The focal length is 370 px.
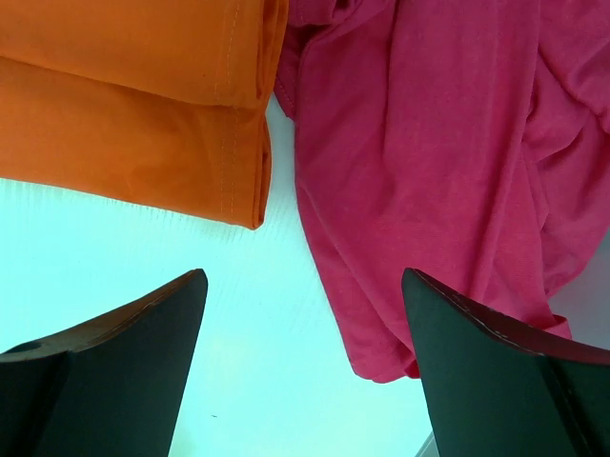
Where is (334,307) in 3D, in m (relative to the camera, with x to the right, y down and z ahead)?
(0.021, 0.057, 0.284)

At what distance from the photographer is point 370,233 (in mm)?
249

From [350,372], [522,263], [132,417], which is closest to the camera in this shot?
[132,417]

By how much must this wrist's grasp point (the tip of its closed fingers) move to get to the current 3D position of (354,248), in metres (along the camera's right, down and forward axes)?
(0.033, -0.008, 0.097)

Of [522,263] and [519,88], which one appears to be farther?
[522,263]

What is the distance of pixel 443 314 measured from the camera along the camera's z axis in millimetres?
106

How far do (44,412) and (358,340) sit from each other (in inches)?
10.06

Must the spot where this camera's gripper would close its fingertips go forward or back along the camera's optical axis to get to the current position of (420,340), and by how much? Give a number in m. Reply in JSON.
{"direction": "back", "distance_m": 0.021}

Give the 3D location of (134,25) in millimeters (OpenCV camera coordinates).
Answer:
(-78, -94, 167)

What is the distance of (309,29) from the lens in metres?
0.20

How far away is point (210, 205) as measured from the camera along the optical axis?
0.665 feet

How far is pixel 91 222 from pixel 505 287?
280 mm

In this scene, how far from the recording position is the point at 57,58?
0.18 meters

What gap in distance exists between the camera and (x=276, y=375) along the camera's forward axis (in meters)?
0.31

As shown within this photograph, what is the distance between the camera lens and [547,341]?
78 millimetres

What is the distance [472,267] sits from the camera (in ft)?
0.83

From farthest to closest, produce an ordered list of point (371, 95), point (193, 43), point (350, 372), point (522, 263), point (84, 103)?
1. point (350, 372)
2. point (522, 263)
3. point (371, 95)
4. point (84, 103)
5. point (193, 43)

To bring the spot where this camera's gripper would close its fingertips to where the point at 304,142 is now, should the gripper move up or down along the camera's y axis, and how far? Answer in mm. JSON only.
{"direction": "up", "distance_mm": 72}

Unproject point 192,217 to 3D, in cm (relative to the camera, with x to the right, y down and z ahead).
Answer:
(-7.3, -1.0, 23.8)

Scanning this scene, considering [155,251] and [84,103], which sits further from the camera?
[155,251]

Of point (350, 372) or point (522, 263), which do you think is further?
point (350, 372)

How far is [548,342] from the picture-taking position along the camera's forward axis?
0.252 feet

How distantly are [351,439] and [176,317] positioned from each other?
0.31 m

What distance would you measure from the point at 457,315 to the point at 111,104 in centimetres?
18.7

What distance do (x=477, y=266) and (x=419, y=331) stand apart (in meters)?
0.14

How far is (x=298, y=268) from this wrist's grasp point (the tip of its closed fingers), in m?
0.12

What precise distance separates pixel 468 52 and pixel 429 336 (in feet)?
0.51
